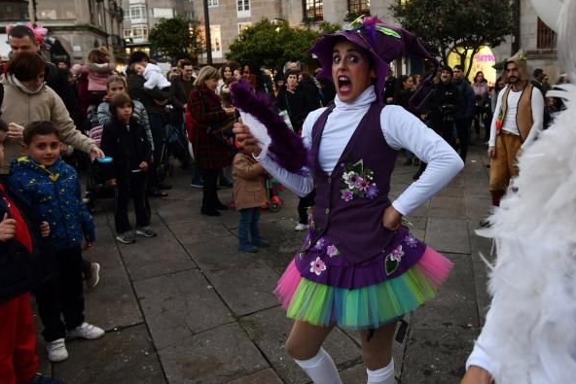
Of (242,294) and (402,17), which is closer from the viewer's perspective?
(242,294)

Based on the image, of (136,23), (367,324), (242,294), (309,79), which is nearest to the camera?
(367,324)

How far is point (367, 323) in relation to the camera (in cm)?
214

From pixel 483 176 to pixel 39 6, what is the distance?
3982 centimetres

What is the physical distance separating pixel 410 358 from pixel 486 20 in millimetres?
14897

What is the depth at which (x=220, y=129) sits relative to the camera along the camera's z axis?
256 inches

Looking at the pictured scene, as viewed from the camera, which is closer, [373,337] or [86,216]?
[373,337]

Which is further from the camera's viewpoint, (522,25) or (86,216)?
(522,25)

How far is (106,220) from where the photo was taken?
671 centimetres

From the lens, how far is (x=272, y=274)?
473 centimetres

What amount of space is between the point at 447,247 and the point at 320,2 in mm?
23432

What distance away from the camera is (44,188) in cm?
368

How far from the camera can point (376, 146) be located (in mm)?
2242

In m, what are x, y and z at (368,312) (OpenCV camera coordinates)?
(0.36, 0.53, 2.15)

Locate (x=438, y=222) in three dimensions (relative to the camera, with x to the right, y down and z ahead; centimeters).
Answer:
(189, 38, 595)

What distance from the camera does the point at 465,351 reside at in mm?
3197

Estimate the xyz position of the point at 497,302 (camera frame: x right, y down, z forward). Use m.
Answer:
(0.45, 0.24, 1.01)

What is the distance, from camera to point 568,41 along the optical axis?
989 mm

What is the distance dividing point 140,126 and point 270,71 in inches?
617

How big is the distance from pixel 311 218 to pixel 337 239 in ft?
0.69

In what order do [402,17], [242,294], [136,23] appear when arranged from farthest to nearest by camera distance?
[136,23] → [402,17] → [242,294]

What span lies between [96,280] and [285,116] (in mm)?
2687

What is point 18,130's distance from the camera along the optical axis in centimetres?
416
